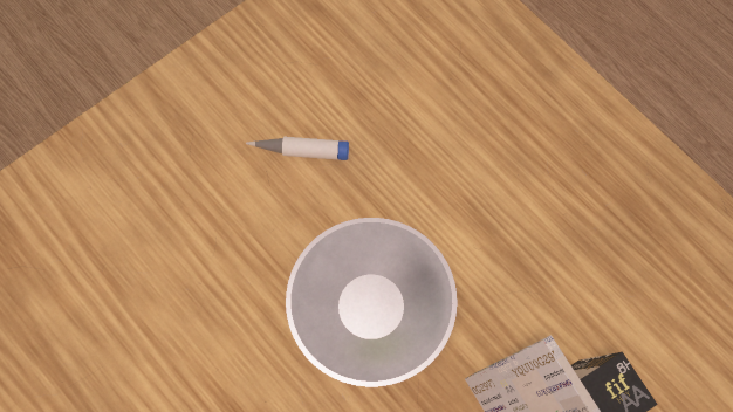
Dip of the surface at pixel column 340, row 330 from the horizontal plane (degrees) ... 34
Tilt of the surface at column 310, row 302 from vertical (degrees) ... 47
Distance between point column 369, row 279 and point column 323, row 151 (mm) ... 119
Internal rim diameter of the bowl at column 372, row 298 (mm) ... 125
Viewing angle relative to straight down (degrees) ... 19
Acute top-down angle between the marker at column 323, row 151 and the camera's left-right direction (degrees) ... 4
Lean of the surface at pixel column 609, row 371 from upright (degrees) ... 90
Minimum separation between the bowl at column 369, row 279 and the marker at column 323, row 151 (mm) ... 72
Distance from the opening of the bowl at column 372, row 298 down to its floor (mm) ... 36
